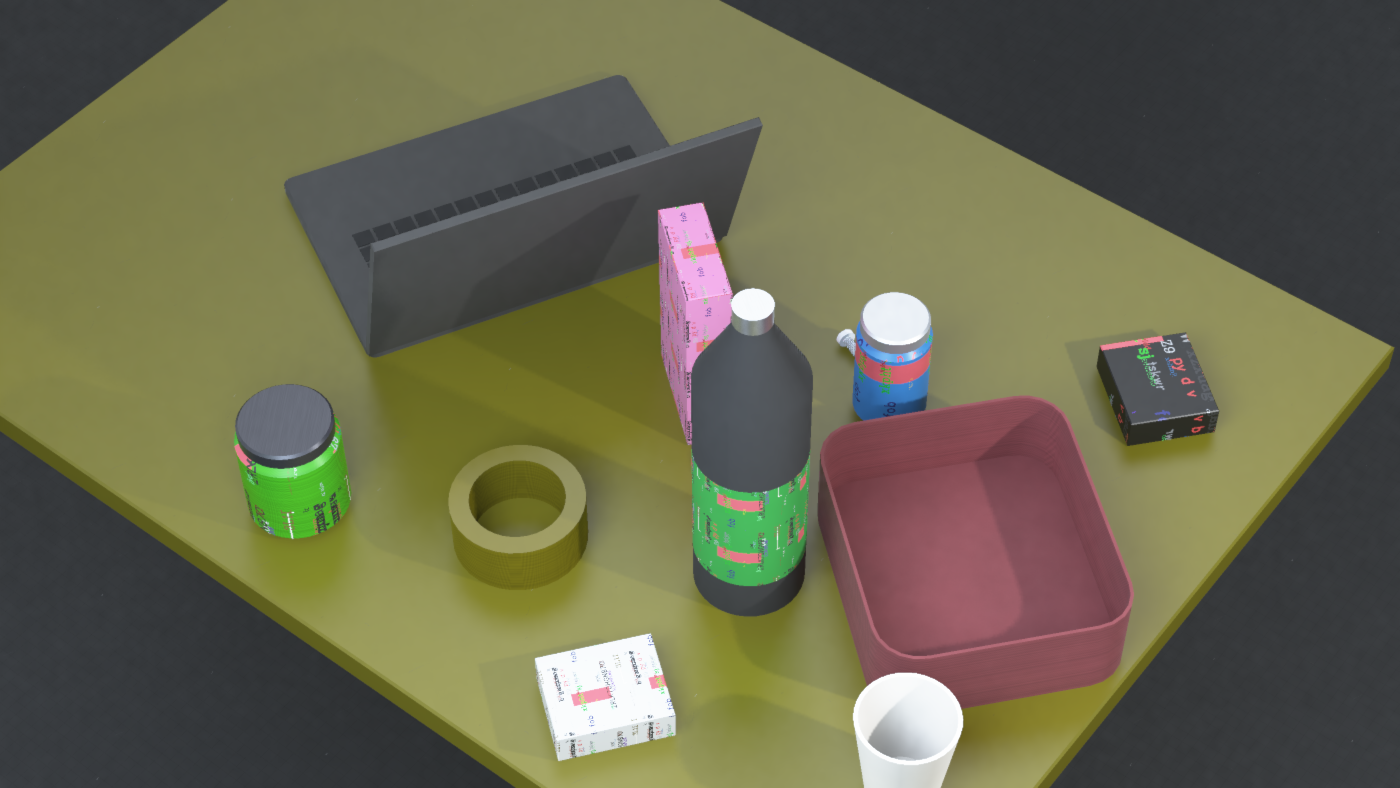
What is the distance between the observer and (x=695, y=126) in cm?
241.2

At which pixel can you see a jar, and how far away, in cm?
[292,461], 203.7 cm

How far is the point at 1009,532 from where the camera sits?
2108 mm

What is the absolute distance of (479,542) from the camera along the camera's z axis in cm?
204.7

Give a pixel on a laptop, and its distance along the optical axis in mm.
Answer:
(516, 231), 2116 mm

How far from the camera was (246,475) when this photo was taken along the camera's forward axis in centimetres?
206.5

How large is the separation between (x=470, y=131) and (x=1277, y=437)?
0.762 meters

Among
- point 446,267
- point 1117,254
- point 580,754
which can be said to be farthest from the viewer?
point 1117,254

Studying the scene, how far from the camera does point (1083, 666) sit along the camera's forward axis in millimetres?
1994

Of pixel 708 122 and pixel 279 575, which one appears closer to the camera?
pixel 279 575

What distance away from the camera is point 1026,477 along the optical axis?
2143mm

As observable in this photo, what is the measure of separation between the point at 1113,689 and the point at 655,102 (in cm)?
73.5

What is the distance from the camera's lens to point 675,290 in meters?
2.082

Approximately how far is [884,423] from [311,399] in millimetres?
448

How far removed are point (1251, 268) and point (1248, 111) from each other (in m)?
0.267

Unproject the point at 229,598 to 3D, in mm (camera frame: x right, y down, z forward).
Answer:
(-498, 216, 2816)

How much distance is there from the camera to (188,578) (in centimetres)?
283.3

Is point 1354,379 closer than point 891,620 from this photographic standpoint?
No

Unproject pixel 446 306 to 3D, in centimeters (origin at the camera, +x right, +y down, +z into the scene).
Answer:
(-20.9, -7.2, 219.6)
